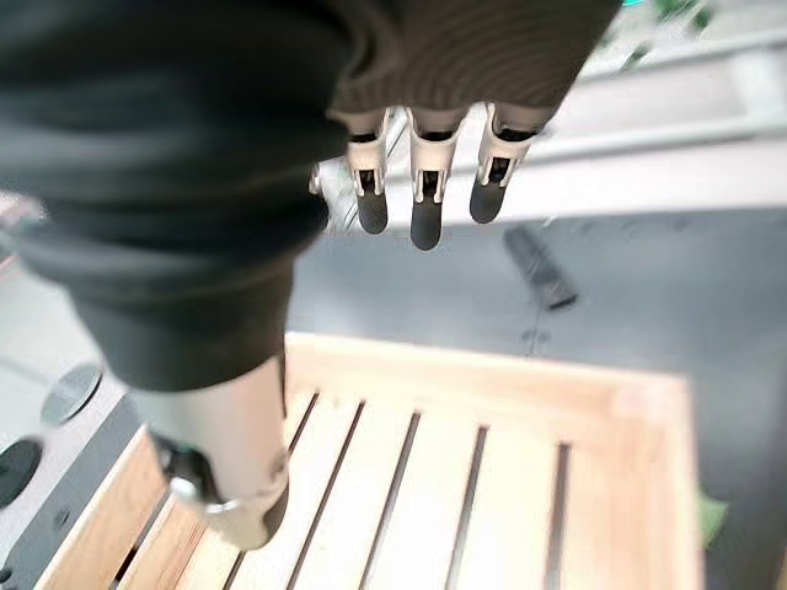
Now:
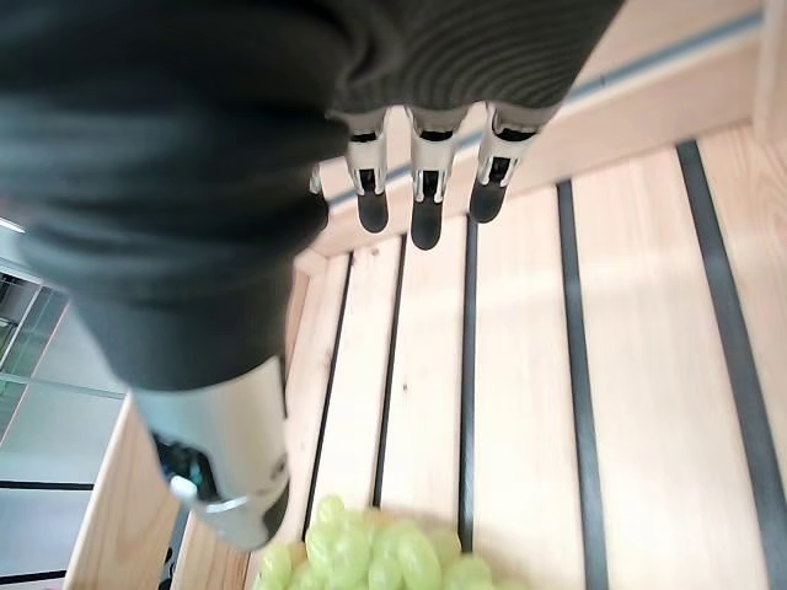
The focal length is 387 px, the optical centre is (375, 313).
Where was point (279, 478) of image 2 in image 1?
on the gripper
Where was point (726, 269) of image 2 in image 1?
[561, 565]
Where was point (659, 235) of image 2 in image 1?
[532, 513]
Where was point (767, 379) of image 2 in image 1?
out of view
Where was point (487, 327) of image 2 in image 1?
[402, 527]
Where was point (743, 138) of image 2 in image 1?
[601, 469]
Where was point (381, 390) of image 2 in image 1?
[306, 543]
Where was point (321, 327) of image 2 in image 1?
hidden
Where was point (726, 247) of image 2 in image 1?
[566, 547]
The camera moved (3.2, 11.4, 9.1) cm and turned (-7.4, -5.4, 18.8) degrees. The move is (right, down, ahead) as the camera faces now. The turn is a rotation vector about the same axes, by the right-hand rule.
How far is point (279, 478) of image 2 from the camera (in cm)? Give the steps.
Same point in image 1: it moves with the camera, so can't triangulate
Estimated depth ~ 7.7 cm
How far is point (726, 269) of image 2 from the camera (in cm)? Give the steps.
Same point in image 1: (561, 565)
Lens distortion: small
With the camera's turn undone = (561, 565) rotated by (7.4, 5.4, -18.8) degrees = (659, 435)
Shift in y = 435 - 269 = 166 px
Pixels from centre = 435 - 313 = 122 px
Depth = (focal length * move down - pixels from centre * move ahead) / shift = (387 * 11.4 - 122 * 9.1) / 166 = (4411.8 - 1110.2) / 166 = 3301.6 / 166 = 19.9 cm
